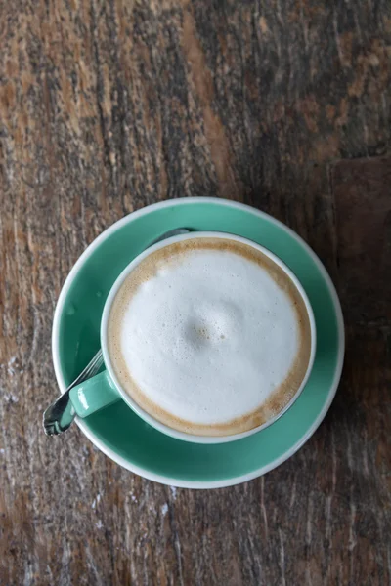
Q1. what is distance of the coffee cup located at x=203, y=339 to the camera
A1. 42.6 cm

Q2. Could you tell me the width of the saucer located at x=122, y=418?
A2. 15.5 cm

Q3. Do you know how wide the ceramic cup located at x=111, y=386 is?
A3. 9.6 cm

